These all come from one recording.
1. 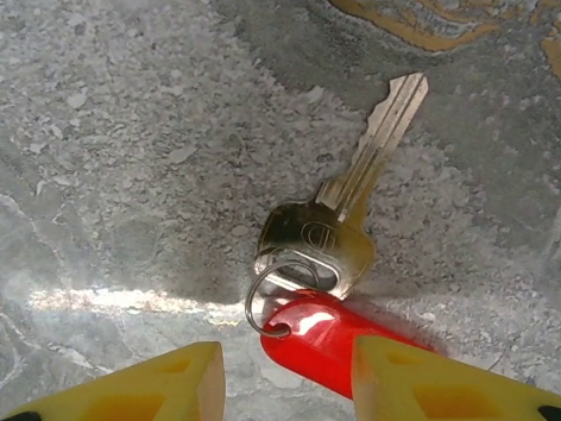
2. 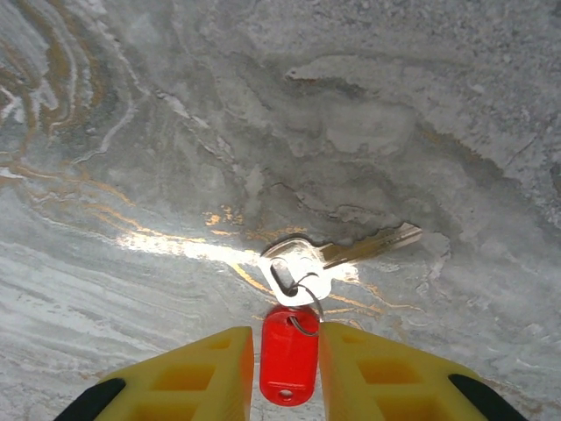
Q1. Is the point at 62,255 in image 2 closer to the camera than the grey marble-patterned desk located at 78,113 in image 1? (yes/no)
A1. no

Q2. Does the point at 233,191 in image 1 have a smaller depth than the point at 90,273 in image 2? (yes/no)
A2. yes

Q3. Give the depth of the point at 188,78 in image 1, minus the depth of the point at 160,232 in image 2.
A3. -29 mm

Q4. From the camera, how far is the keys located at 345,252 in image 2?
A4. about 114 mm

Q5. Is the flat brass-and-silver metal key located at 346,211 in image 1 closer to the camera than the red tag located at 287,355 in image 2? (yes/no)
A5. yes

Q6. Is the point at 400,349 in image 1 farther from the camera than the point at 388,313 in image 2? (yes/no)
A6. no

